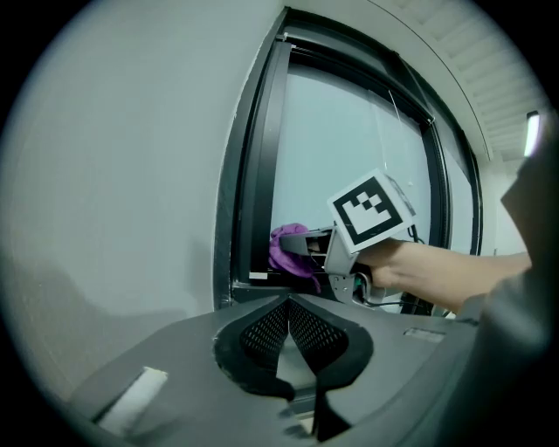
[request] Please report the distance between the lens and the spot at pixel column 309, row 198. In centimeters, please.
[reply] 33.5 centimeters.
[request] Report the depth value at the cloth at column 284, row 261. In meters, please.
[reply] 0.234 meters.
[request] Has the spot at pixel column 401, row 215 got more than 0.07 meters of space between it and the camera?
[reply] Yes.
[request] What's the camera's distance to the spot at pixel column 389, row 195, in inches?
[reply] 3.9 inches.
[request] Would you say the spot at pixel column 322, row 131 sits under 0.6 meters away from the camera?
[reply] Yes.
